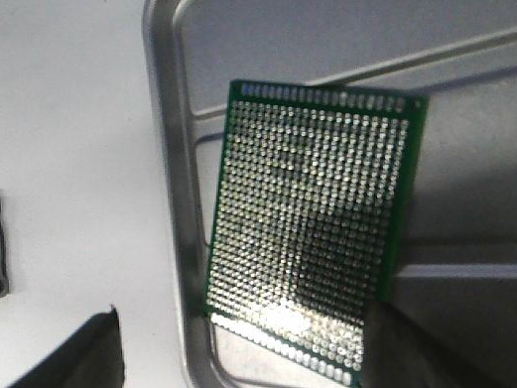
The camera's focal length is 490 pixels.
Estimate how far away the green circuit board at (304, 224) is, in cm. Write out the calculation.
True size ≈ 7.9 cm
Edges: (280, 353), (330, 87)
Size in the image = sqrt((330 - 280)^2 + (353 - 87)^2) = 271 px
Distance from the camera = focal length * true size / size in the image = 490 * 7.9 / 271 = 14.3 cm
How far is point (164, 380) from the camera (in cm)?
18.6
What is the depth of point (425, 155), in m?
0.12
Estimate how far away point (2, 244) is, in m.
0.25
